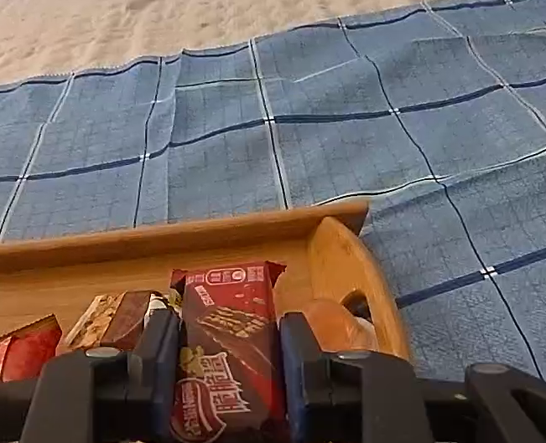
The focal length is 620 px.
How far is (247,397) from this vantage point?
0.124 metres

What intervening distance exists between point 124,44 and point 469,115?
43.6 cm

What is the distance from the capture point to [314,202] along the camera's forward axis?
43.3cm

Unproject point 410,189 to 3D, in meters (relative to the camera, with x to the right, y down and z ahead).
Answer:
(0.095, -0.021, 0.425)

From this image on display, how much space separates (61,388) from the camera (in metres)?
0.084

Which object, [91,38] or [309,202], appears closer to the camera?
[309,202]

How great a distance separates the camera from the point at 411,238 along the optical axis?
38.6 centimetres

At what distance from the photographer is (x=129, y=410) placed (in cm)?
9.3

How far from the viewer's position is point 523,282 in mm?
341

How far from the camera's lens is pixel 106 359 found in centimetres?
9.8

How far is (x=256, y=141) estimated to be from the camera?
490 mm

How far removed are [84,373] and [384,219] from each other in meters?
0.331

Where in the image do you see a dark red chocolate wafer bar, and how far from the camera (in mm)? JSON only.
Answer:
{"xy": [231, 352], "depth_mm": 134}

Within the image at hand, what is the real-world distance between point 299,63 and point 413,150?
7.46 inches

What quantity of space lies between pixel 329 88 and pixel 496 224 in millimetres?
217

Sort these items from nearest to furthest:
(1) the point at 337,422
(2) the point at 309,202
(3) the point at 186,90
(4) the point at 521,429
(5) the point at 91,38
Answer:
1. (4) the point at 521,429
2. (1) the point at 337,422
3. (2) the point at 309,202
4. (3) the point at 186,90
5. (5) the point at 91,38

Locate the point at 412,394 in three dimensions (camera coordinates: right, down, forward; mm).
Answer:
(20, 25, 85)

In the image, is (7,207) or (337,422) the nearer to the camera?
(337,422)
